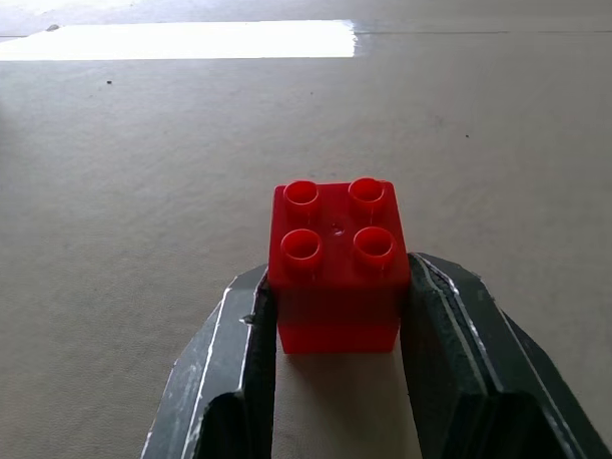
1. Determine whether point (189,254) is located at a distance greater than 0.06 m from the camera. Write 1 for yes and 0 for no.
1
2. Let me check the distance from the red cube at (338,259) to point (63,416). Report lengths in metres. Digits only.
0.08
3. Determine the distance from point (50,447) to point (140,162). Report lengths in metres. Digits only.
0.10
4. What's the depth of point (553,324) in this frame? Report lengths in metres. Digits only.
0.10
5. Need depth of the red cube at (338,259) from the camera. Report lengths in metres. Digits only.
0.09
